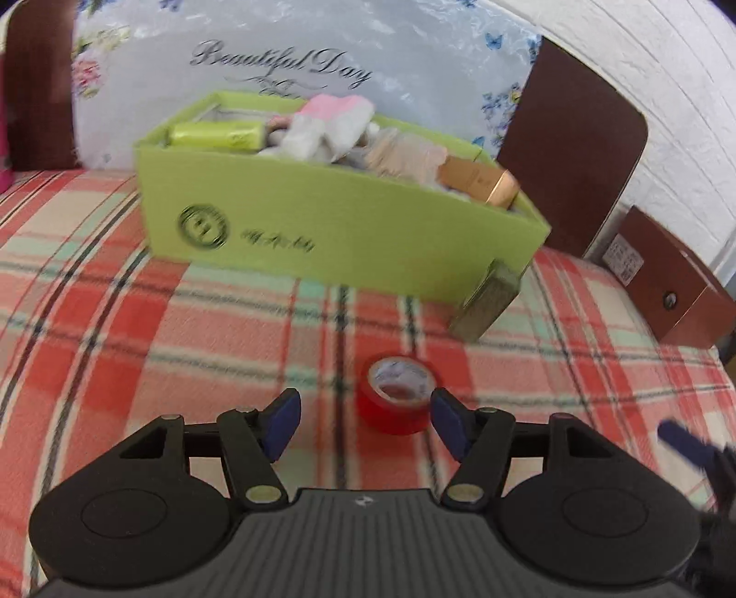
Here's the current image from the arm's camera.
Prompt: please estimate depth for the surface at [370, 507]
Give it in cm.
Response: 6

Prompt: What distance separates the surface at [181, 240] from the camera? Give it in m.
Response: 0.20

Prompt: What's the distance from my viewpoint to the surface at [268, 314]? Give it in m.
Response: 0.21

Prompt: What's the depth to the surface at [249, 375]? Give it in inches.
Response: 7

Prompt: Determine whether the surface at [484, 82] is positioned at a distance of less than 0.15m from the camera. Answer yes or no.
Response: no

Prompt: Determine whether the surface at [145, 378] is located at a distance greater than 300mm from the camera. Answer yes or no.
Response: no

